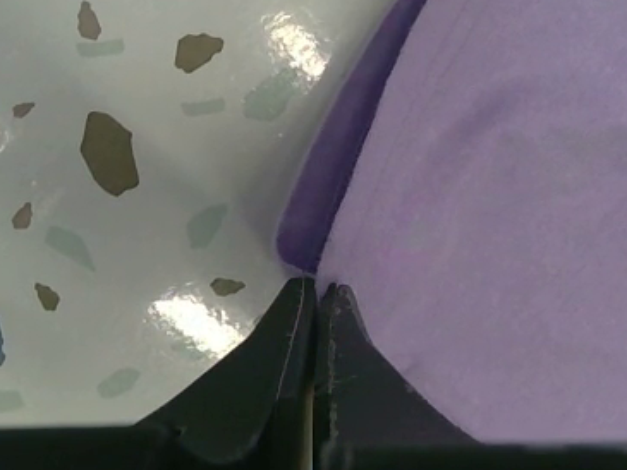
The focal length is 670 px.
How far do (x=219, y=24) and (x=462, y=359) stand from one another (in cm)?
12.3

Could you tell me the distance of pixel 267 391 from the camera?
87 mm

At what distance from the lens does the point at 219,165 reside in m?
0.174

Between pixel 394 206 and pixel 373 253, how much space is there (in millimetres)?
14

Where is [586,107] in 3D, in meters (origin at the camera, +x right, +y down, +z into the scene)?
(0.080, -0.038, 0.190)

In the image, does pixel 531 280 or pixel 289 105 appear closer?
pixel 289 105

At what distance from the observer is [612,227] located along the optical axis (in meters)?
0.204

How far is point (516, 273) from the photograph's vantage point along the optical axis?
0.202 metres

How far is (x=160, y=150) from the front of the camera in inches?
6.69

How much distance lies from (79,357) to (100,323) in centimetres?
1.1

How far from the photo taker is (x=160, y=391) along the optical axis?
19.0 centimetres

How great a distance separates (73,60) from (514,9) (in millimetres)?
116

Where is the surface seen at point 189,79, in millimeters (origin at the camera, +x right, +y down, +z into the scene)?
(-31, -39, 166)

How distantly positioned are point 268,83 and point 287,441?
0.114 m

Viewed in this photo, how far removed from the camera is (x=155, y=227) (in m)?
0.176

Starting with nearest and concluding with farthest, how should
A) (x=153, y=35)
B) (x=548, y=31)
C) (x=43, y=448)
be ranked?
(x=43, y=448) < (x=153, y=35) < (x=548, y=31)

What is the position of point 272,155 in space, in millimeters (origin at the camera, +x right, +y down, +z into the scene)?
(-11, -21, 177)

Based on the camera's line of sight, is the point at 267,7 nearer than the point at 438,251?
Yes

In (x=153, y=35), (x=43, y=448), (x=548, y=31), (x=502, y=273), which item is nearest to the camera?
(x=43, y=448)

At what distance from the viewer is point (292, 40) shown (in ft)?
0.553

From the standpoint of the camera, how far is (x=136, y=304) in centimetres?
18.1

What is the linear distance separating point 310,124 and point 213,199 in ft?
0.105

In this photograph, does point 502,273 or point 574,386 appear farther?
point 574,386
